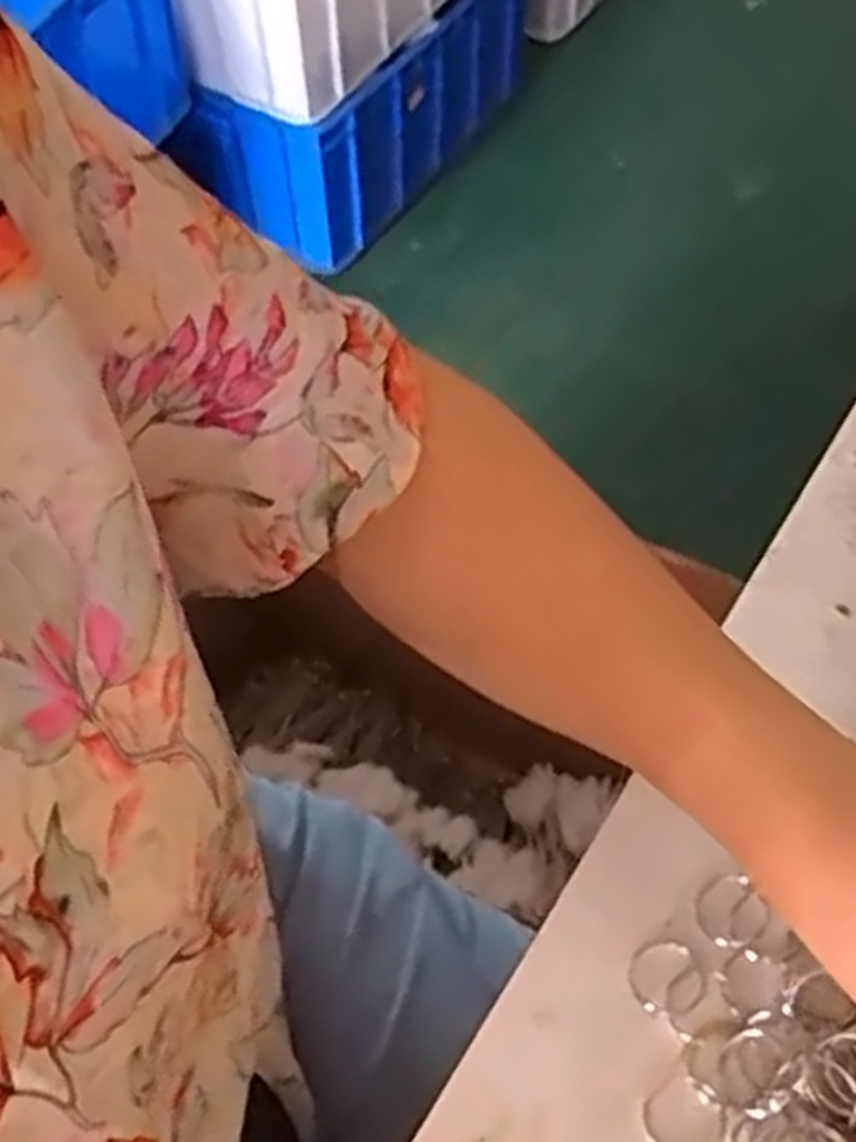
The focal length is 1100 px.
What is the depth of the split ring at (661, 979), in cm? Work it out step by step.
Opposite edges: (628, 979), (707, 979)
Actual span ≈ 2.6 cm
Span in the image = 707 - 628 = 79 px
Distance = focal length · actual span / span in the image = 1100 · 2.6 / 79 = 36.2 cm
